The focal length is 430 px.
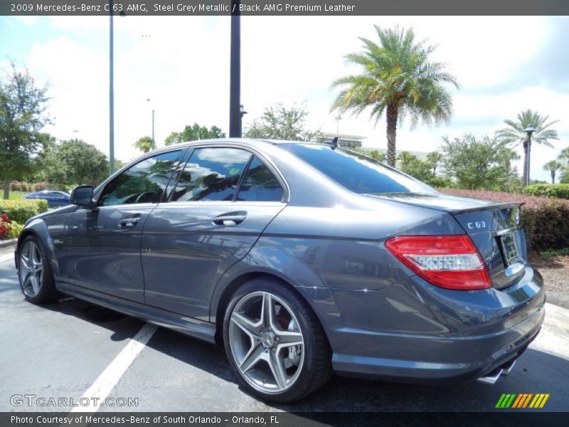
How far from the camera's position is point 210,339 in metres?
2.92

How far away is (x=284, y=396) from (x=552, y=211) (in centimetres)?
768

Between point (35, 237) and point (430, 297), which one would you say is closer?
point (430, 297)

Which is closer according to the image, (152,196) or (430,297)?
(430,297)

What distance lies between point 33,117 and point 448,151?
958 inches

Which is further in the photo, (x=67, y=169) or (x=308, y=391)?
(x=67, y=169)

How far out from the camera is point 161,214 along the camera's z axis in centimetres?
329

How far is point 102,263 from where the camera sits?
374cm

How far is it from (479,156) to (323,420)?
27940mm

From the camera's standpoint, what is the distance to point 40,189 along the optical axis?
4925cm

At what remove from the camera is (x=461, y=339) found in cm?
209

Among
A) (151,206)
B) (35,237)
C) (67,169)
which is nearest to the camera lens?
(151,206)

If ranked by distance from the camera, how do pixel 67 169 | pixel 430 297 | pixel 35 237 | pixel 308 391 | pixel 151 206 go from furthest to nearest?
pixel 67 169 → pixel 35 237 → pixel 151 206 → pixel 308 391 → pixel 430 297

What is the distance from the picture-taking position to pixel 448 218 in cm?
224

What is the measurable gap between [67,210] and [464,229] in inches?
147

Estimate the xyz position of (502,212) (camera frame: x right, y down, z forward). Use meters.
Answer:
(1.34, -0.01, 2.64)

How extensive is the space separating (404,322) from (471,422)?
90cm

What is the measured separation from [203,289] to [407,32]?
55.7 feet

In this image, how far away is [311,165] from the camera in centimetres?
282

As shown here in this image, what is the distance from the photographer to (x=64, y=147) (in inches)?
1780

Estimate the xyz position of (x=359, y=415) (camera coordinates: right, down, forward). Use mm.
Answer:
(450, 1209, 2570)

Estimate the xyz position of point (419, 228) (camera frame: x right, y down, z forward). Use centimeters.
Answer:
(69, 8, 220)

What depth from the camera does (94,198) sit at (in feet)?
13.3
